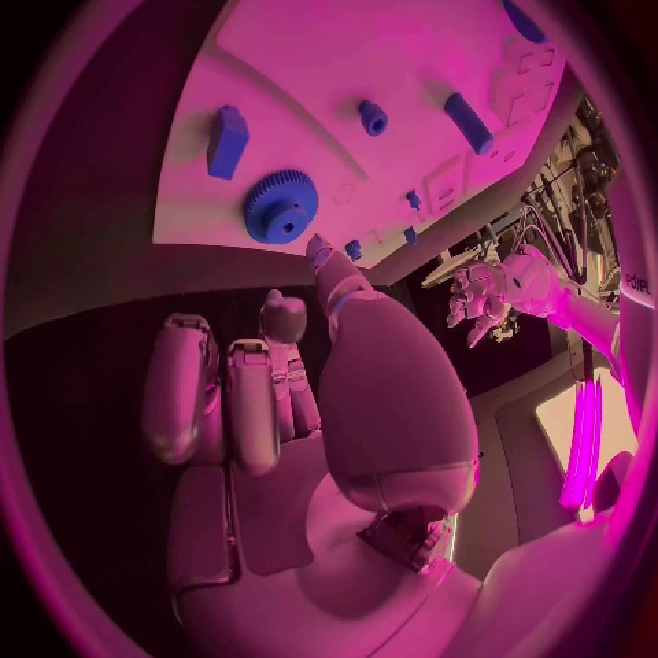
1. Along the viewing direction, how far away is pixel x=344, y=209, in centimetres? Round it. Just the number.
18
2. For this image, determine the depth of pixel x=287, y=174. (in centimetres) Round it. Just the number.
11
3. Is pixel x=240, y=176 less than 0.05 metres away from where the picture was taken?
No.
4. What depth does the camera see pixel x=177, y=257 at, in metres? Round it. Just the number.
0.12
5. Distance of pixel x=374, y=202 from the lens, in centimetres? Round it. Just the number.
18
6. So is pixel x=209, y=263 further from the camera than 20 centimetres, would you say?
No.
